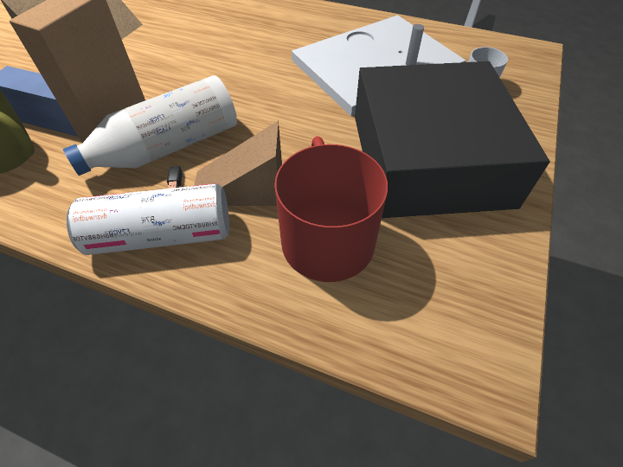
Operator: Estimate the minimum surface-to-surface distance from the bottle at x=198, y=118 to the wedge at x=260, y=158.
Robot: approximately 3.3 cm
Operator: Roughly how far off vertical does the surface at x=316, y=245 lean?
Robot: approximately 0°
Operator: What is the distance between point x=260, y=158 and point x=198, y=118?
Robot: approximately 10.9 cm
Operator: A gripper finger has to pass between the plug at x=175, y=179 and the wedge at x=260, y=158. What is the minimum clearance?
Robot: approximately 1.4 cm
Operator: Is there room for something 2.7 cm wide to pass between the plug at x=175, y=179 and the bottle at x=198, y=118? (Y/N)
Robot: N
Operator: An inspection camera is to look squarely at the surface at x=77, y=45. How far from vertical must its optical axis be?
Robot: approximately 90°
